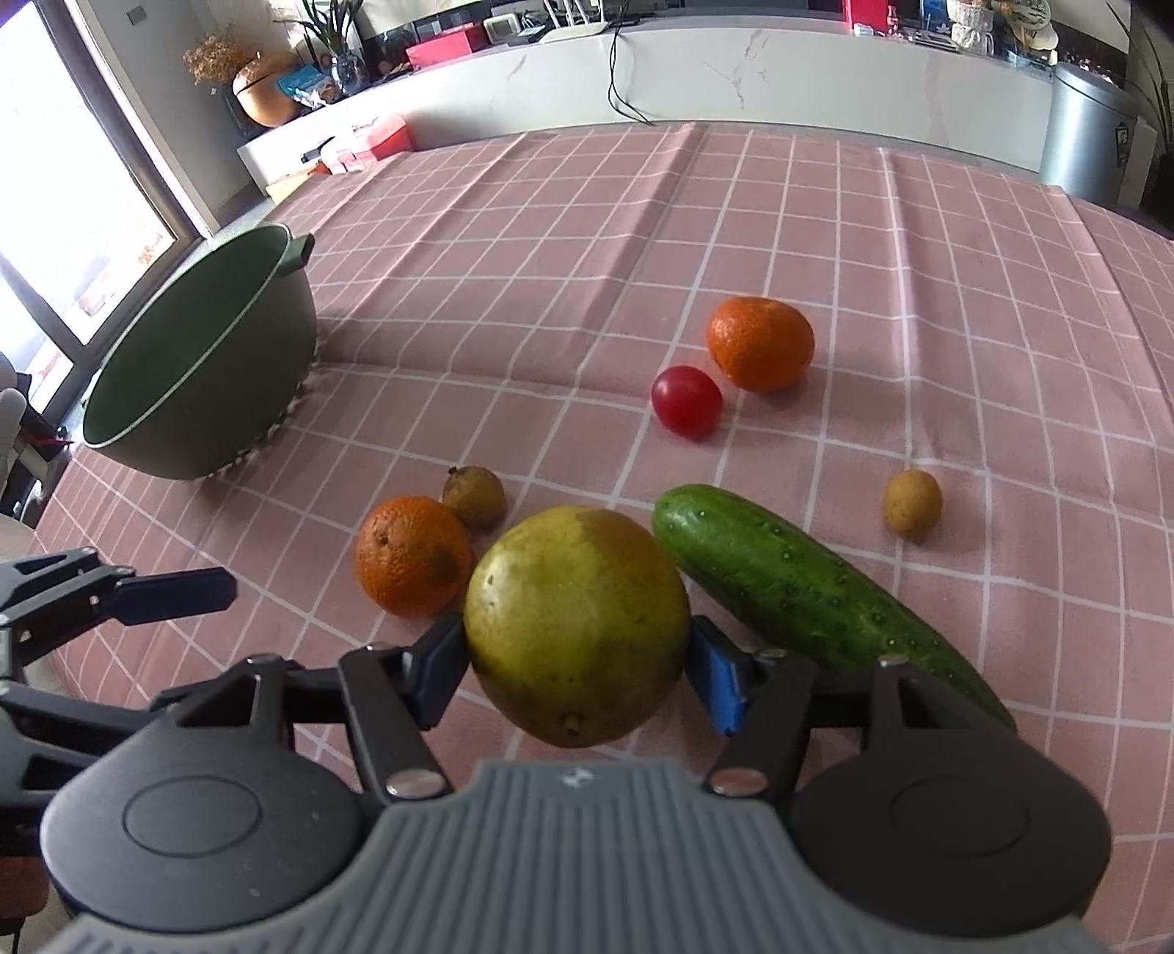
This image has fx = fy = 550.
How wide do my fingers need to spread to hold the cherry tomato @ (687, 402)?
Approximately 3.2 cm

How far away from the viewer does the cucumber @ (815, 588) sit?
Approximately 15.0 cm

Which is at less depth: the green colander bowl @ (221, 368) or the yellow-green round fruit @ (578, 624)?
The yellow-green round fruit

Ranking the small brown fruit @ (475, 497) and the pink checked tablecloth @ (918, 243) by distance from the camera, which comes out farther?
The pink checked tablecloth

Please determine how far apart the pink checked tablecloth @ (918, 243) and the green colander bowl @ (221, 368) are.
Approximately 41.1 cm

